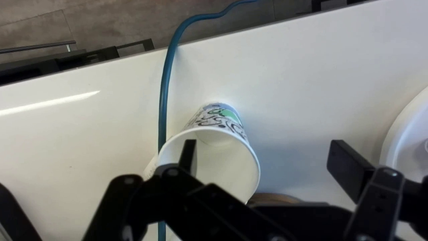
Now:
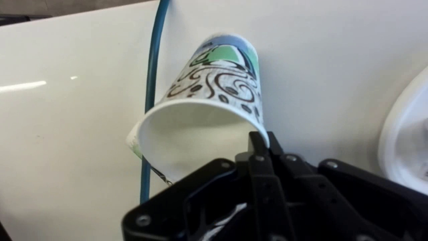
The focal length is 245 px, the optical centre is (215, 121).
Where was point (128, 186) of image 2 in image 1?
hidden
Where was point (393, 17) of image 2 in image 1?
[383, 49]
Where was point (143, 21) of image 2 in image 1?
[153, 67]
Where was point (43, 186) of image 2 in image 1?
[76, 208]
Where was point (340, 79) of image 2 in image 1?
[337, 106]
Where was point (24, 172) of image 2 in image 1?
[60, 197]
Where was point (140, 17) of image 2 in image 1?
[151, 64]
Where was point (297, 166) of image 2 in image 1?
on the gripper
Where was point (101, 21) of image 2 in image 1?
[118, 69]
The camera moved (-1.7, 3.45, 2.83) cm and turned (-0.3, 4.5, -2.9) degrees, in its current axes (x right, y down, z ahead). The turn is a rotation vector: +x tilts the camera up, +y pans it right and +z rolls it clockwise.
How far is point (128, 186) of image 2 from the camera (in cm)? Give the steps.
In image 1: hidden, so can't triangulate
Depth by eye ≈ 34.3 cm
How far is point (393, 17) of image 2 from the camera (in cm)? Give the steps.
In image 1: (383, 49)
Lens distortion: small
Corrected for the turn = (383, 49) rotated by (0.3, -4.5, 2.9) degrees = (360, 59)
Shift in y = 59 − 17 = 42 px
Pixels from centre = 59 − 121 = -62 px
Depth = (focal length × move down − pixels from centre × move ahead) ÷ shift = (245 × 3.45 − (-62) × 2.83) ÷ 42 = (845.25 − (-175.46)) ÷ 42 = 1020.71 ÷ 42 = 24.3 cm
